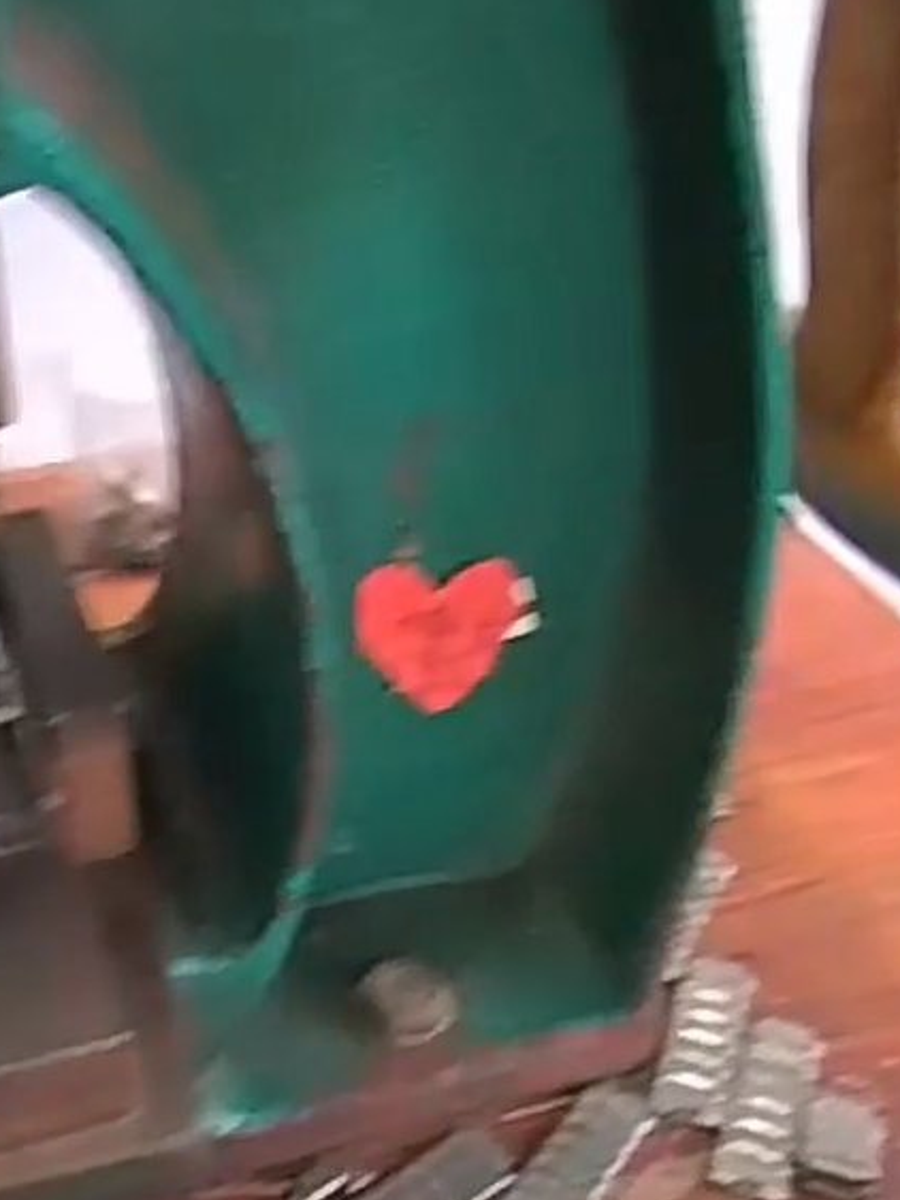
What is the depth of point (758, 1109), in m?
0.368
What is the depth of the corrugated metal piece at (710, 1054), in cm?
38.6
